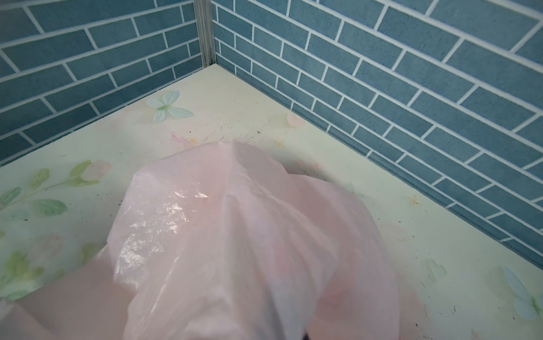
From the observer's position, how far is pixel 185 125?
0.45 meters

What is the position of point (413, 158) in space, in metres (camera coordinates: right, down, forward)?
(0.330, -0.043, 0.456)

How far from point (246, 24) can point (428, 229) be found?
2.089 ft

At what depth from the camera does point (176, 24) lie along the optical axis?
1.648 feet

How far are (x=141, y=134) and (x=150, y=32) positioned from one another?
0.807ft

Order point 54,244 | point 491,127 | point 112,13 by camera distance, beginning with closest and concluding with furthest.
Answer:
point 54,244 → point 491,127 → point 112,13

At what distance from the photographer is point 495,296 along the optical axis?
360 mm

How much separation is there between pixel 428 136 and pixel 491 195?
0.18m

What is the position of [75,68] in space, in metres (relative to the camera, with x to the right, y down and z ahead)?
(-0.405, -0.205, 0.385)

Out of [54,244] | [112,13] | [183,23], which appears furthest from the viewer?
[183,23]

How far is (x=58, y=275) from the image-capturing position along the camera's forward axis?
10.51 inches

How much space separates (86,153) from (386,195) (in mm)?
634

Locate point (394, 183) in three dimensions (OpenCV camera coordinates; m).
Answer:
(0.288, 0.013, 0.464)

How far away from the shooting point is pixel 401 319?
1.023 feet

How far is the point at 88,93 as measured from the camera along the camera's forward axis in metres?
0.42

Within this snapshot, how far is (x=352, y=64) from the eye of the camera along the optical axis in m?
0.41

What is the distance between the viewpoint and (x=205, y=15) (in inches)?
21.09

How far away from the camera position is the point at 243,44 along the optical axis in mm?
545

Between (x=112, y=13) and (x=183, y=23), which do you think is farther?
(x=183, y=23)

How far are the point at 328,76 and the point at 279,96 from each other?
0.539 ft

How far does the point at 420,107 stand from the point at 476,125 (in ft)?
0.31

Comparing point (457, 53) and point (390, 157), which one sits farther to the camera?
point (390, 157)
